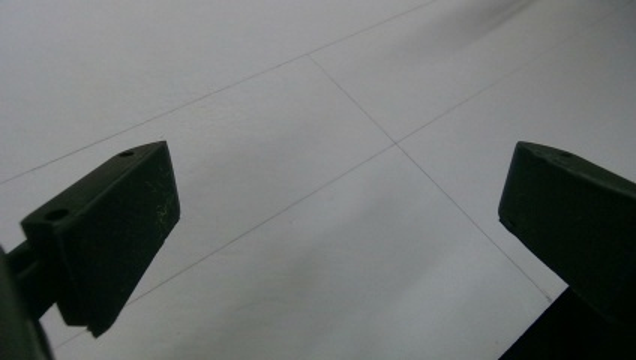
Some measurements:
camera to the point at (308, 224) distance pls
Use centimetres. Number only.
16.0

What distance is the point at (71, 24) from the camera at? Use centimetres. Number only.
22.7

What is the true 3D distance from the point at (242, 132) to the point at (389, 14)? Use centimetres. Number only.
15.8

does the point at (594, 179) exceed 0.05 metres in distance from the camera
Yes

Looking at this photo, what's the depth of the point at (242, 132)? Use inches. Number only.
7.4

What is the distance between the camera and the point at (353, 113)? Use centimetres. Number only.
20.0

